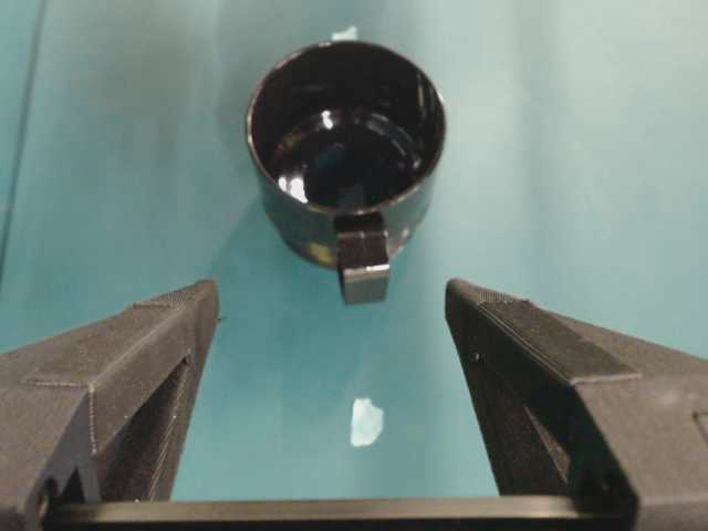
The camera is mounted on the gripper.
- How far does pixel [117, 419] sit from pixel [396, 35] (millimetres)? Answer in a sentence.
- That's roughly 274 mm.
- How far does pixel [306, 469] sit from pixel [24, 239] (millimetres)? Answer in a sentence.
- That's roughly 154 mm.
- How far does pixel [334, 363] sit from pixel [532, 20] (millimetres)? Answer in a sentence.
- That's roughly 193 mm.
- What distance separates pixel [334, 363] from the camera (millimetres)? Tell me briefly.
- Depth: 276 mm.
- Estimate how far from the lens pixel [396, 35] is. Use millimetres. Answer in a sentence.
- Pixel [396, 35] sits about 335 mm away.
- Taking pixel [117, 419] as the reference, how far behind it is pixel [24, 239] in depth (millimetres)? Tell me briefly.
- Close to 197 mm.
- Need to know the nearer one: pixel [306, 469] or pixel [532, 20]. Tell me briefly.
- Pixel [306, 469], it seems.
